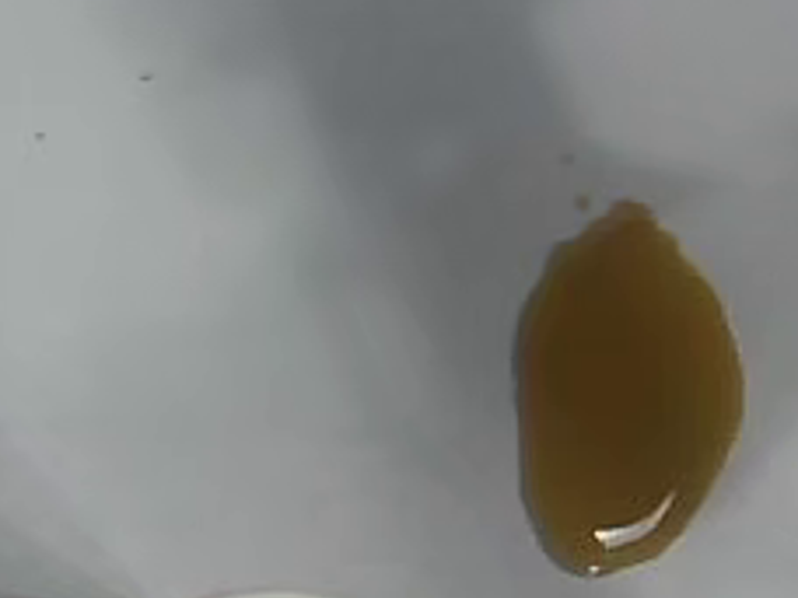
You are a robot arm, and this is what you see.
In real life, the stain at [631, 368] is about 7.1 centimetres long.
